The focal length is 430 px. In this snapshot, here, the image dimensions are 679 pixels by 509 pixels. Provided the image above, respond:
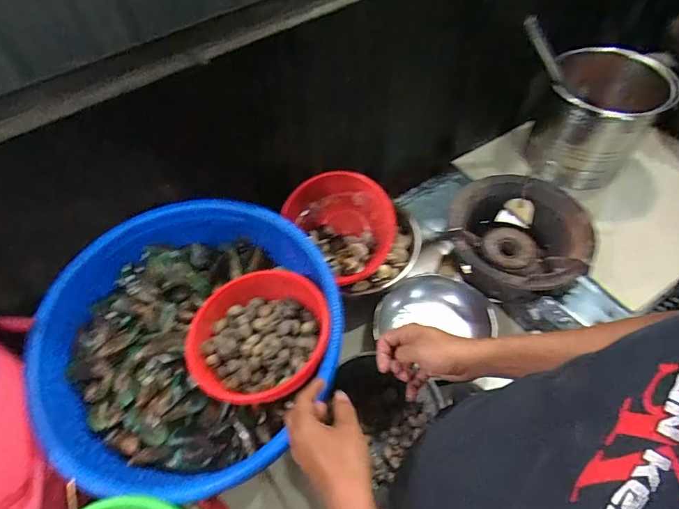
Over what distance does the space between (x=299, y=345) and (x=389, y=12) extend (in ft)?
1.845

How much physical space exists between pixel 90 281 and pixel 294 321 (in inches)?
14.57

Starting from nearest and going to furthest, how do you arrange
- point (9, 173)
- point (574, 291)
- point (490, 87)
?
point (9, 173), point (574, 291), point (490, 87)

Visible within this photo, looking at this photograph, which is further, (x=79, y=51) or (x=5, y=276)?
(x=79, y=51)

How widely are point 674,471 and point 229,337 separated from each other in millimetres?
604

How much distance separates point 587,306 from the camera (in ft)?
2.974

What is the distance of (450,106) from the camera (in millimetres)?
1217

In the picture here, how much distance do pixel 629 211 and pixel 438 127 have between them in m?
0.576

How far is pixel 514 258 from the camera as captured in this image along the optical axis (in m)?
1.007

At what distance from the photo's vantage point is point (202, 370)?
656 mm

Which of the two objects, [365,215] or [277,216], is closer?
[277,216]

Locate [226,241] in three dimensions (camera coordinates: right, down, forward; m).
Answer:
(-0.221, -0.024, 0.829)

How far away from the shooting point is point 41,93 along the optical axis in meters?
0.604

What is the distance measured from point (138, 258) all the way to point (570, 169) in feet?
3.632

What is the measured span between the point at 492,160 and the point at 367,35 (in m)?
0.630

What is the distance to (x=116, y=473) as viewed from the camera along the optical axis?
603 millimetres

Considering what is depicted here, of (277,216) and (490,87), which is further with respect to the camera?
(490,87)

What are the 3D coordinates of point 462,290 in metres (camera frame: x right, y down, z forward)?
(0.275, 0.079, 0.955)

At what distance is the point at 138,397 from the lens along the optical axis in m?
0.676

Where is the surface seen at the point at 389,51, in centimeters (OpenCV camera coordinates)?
(10.2, -41.4, 87.2)

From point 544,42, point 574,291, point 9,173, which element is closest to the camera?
point 9,173

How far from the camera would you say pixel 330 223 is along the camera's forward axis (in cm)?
98.8

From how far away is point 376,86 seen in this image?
1.045 meters
